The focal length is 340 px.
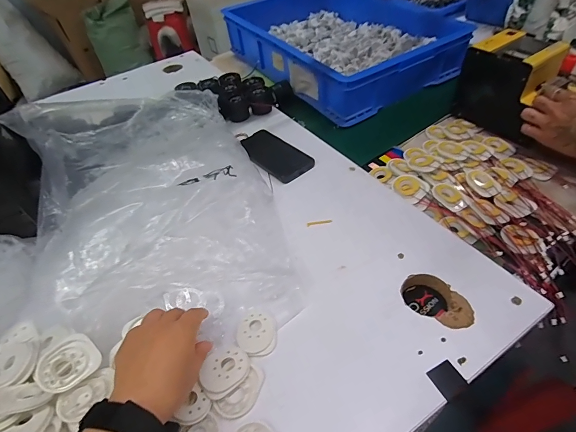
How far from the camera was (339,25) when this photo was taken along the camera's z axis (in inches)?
44.50

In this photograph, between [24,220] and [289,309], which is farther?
[24,220]

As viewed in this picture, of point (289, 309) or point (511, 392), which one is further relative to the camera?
point (511, 392)

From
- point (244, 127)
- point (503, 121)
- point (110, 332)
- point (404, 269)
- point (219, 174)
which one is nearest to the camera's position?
point (110, 332)

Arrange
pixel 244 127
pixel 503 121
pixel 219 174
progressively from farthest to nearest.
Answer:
pixel 244 127 > pixel 503 121 > pixel 219 174

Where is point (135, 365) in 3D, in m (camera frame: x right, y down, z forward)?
(-0.134, 0.133, 0.300)

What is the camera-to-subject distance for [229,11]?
102.9 centimetres

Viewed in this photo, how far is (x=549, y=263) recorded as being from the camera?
463mm

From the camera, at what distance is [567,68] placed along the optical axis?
0.846 meters

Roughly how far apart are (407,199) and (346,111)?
307 millimetres

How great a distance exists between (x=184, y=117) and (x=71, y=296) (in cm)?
38.3

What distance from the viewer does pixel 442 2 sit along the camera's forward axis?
1153 mm

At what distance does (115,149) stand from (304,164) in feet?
1.162

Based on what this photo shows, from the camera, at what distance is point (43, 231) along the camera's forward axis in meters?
0.522

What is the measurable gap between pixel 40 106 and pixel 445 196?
0.660 meters

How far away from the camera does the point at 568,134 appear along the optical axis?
1.771 feet

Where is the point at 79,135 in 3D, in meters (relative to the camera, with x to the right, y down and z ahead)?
(-0.356, -0.137, 0.596)

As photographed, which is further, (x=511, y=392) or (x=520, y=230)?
(x=511, y=392)

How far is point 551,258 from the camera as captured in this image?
0.470 m

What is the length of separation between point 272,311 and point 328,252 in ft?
0.403

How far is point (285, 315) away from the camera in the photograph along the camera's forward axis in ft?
1.403

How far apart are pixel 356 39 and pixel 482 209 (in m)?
0.742

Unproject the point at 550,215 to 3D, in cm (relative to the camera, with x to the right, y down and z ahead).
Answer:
(40.4, 0.0, 52.1)
